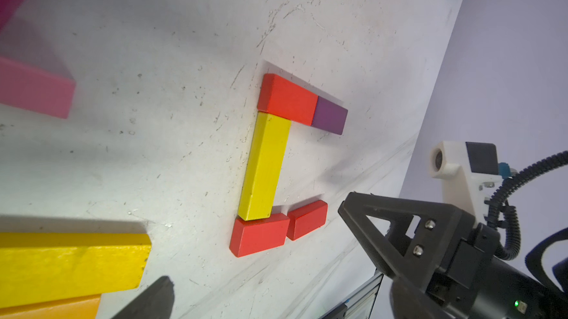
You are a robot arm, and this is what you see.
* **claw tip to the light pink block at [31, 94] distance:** 12.2 cm.
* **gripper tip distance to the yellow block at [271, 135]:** 11.8 cm.
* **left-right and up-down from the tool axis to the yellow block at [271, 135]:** 1.1 cm left, then 2.6 cm up.
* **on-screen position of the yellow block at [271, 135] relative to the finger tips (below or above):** Above.
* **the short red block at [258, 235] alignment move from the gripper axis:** 2.5 cm left, then 6.0 cm down.
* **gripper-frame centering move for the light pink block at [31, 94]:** 9.5 cm left, then 7.4 cm up.
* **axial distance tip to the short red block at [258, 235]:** 9.4 cm.
